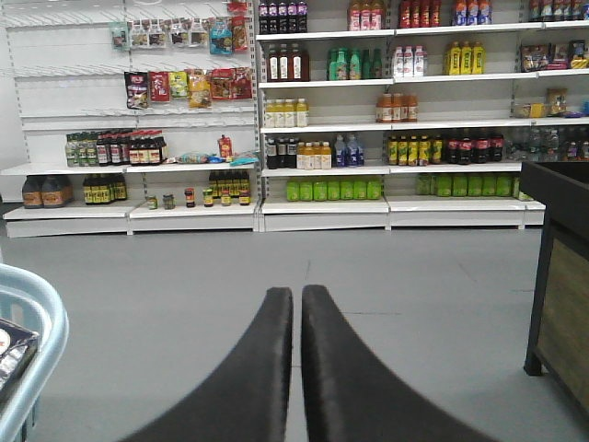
distant one of the point at (x=47, y=160), the point at (x=47, y=334) - the point at (x=47, y=160)
farther from viewpoint the point at (x=55, y=163) vs the point at (x=506, y=94) - the point at (x=55, y=163)
the point at (x=47, y=334) / the point at (x=498, y=91) distance - 3.15 m
the point at (x=61, y=18) z distance from camera - 3.19 m
the point at (x=235, y=182) z distance from camera - 3.27 m
straight-line distance the point at (x=61, y=18) to the point at (x=55, y=163) - 1.03 m
the point at (x=498, y=91) depth - 2.95 m
